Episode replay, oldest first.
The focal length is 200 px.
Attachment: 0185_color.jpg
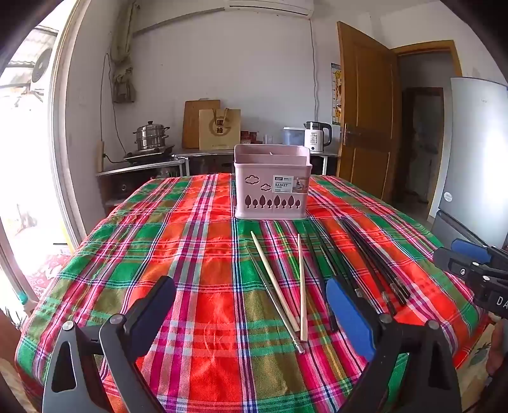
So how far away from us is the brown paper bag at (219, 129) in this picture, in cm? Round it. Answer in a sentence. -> The brown paper bag at (219, 129) sits about 131 centimetres away.
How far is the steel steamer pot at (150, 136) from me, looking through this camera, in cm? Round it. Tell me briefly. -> 121 centimetres.
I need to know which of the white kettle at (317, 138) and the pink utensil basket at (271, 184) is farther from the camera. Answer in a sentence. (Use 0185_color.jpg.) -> That would be the white kettle.
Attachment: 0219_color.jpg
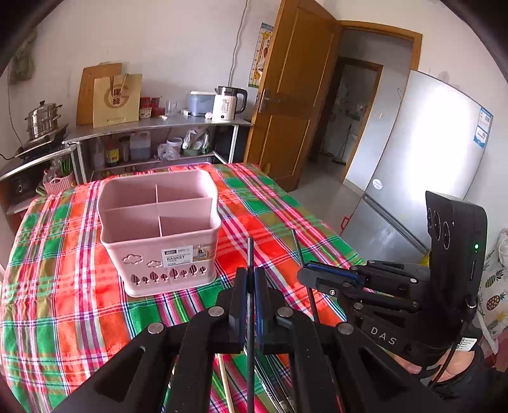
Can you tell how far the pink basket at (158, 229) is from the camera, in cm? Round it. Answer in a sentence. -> I'd estimate 23 centimetres.
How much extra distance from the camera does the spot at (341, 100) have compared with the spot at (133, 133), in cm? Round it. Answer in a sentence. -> My estimate is 168 centimetres.
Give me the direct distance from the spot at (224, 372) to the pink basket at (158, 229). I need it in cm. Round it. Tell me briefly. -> Roughly 20 centimetres.
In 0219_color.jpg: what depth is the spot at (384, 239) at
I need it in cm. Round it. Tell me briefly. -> 85 centimetres.
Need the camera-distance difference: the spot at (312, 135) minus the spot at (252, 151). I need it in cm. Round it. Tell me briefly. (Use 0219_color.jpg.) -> Roughly 34 centimetres.
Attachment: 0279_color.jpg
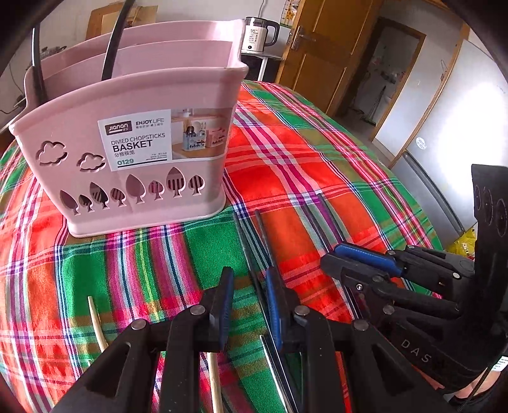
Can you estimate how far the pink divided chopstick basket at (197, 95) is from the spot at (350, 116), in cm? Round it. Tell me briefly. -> Close to 352 centimetres.
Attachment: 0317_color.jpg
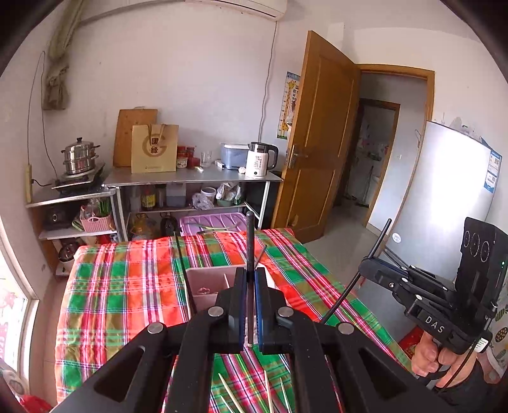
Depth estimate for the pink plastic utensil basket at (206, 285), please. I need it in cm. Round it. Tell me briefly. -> Somewhere near 34 centimetres.
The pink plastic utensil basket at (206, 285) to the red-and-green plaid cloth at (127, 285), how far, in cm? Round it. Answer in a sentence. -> It comes to 24 centimetres.
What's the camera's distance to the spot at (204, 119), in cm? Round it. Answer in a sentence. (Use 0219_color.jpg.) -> The camera is 113 centimetres from the spot at (204, 119).
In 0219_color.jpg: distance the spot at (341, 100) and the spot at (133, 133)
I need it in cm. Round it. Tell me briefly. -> Estimated: 336 centimetres.
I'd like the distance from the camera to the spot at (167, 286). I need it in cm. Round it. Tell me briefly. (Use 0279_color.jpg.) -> Looks like 11 centimetres.
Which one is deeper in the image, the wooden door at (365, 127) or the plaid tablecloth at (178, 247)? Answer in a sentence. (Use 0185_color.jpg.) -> That would be the wooden door.
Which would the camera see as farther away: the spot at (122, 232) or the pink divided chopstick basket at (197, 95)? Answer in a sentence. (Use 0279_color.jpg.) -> I'd go with the spot at (122, 232).
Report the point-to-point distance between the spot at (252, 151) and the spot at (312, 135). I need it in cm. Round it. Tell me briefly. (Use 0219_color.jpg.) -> roughly 76 centimetres
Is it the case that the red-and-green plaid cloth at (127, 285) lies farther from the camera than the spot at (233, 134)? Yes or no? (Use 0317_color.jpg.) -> No
